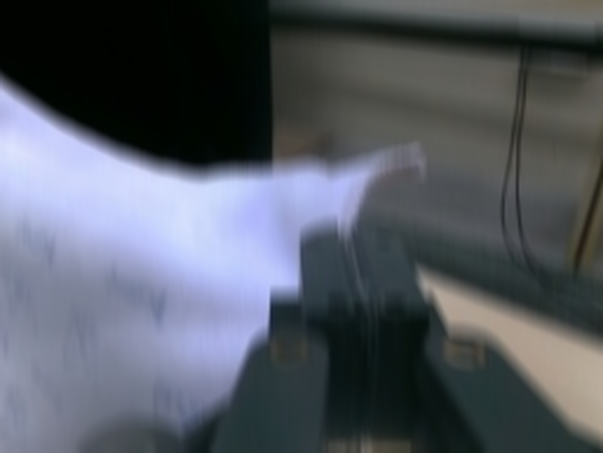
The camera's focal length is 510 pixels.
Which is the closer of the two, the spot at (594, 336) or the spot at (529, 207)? spot at (594, 336)
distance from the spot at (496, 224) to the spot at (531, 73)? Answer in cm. 51
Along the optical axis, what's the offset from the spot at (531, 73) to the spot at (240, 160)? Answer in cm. 30
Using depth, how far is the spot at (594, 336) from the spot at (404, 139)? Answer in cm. 79
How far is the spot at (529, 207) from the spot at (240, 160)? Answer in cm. 92
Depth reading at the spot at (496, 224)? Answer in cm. 165
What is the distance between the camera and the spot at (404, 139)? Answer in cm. 166
